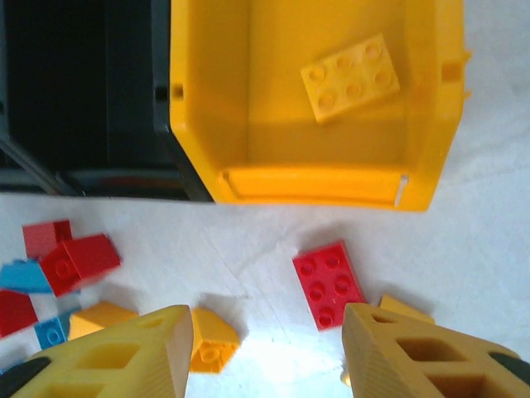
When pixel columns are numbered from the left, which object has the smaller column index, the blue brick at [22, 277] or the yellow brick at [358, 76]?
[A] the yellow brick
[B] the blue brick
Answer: B
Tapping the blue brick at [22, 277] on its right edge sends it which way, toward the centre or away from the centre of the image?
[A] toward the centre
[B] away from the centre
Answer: B
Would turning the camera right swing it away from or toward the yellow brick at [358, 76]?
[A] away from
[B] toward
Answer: B
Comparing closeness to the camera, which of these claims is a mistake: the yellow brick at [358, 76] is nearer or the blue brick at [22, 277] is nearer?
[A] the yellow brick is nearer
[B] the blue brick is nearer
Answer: B
